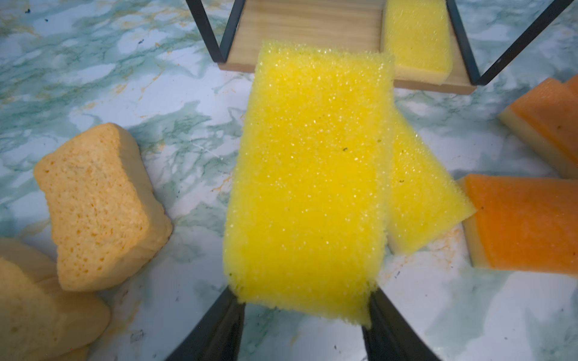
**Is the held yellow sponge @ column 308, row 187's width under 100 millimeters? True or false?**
True.

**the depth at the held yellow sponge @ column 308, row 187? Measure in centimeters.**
~8.6 centimeters.

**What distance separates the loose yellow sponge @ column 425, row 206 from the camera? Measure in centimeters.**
~15.9 centimeters.

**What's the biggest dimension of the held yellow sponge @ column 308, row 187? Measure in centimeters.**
~11.1 centimeters.

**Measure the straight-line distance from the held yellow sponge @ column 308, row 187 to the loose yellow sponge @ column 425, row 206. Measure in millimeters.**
~121 millimeters.

